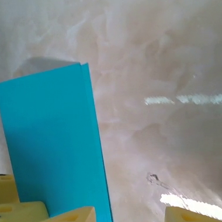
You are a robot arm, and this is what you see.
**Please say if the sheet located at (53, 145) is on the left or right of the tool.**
left

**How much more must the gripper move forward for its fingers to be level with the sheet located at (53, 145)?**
approx. 0.071m

